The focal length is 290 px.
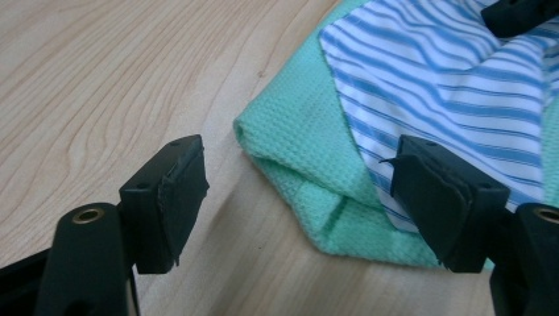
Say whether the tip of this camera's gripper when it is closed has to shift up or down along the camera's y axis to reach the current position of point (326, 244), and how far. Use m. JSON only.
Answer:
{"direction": "down", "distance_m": 0.029}

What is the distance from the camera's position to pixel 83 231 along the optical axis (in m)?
0.06

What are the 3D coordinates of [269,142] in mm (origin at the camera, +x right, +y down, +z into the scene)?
(-3, -5, 94)

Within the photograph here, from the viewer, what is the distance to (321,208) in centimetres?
9.2

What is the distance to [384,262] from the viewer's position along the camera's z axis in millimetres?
108

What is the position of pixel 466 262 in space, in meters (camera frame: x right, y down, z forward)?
(0.045, 0.025, 0.069)

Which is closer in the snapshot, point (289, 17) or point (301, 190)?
point (301, 190)

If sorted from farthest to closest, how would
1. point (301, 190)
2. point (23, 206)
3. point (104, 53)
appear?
point (104, 53), point (23, 206), point (301, 190)

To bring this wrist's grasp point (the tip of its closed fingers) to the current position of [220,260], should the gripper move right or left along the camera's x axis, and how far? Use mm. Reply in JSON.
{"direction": "left", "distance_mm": 32}

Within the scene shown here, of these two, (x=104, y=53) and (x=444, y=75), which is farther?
(x=104, y=53)

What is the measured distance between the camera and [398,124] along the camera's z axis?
0.10m

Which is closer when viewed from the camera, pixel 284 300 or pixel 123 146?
pixel 284 300

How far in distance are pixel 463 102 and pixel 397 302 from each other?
0.08m

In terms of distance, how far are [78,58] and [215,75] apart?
0.239 feet

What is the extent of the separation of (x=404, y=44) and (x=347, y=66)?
1.30 inches

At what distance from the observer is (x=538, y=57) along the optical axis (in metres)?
0.13

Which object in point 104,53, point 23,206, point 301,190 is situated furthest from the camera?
point 104,53

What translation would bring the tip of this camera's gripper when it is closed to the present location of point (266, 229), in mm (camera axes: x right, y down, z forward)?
(-15, 26, 1)

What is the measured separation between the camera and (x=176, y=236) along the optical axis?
7.6 centimetres

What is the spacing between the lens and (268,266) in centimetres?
10.7

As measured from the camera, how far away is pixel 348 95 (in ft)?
0.34

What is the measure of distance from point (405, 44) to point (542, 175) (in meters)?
0.07

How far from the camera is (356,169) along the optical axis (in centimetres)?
9.5

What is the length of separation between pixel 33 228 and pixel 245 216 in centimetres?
8.4

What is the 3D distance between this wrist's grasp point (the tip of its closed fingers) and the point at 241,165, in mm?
29

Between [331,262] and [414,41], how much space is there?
0.10 m

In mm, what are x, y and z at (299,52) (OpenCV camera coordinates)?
(8, -42, 112)
